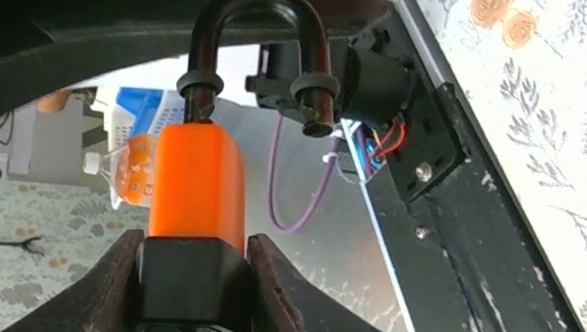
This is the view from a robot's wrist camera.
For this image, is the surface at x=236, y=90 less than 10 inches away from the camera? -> Nope
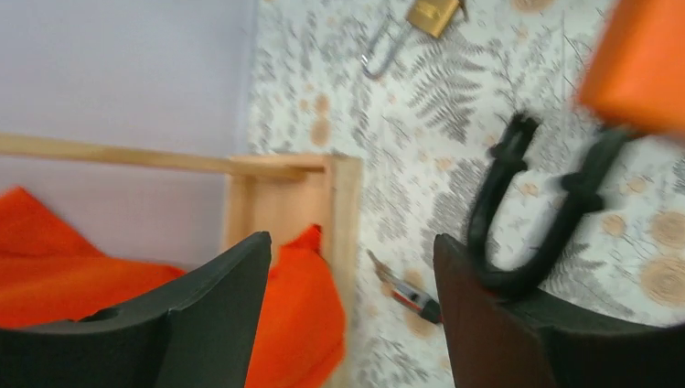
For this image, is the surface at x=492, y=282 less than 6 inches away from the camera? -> Yep
